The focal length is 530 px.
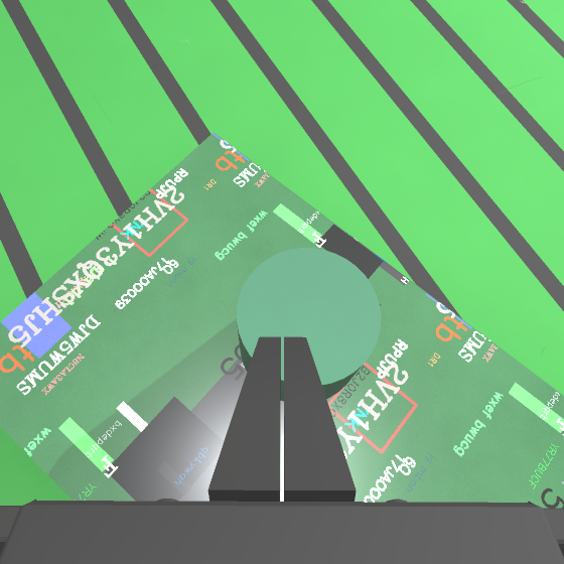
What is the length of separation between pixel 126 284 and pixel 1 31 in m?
0.20

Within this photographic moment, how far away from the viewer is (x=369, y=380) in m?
0.23

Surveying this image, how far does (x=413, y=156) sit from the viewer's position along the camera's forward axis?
297mm

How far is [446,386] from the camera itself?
0.23 metres

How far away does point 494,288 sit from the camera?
27.0 cm

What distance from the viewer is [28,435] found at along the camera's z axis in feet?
0.70

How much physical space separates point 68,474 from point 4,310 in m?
0.09

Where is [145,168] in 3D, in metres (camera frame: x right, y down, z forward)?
(-0.074, -0.061, 0.287)

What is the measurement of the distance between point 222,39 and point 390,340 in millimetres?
212

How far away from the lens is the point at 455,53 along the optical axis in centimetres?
32.7

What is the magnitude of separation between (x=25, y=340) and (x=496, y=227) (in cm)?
23.6

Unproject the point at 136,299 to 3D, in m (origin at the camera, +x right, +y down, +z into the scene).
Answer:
(-0.064, 0.008, 0.235)

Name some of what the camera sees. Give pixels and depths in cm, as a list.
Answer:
- cylinder (312, 311): 19.4 cm
- book (172, 370): 22.4 cm

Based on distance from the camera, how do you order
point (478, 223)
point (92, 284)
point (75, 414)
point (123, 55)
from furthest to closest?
point (123, 55)
point (478, 223)
point (92, 284)
point (75, 414)

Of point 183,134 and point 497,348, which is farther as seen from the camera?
point 183,134

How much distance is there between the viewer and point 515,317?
264 mm

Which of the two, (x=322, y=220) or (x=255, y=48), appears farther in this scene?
(x=255, y=48)

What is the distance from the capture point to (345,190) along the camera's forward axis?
28.7cm
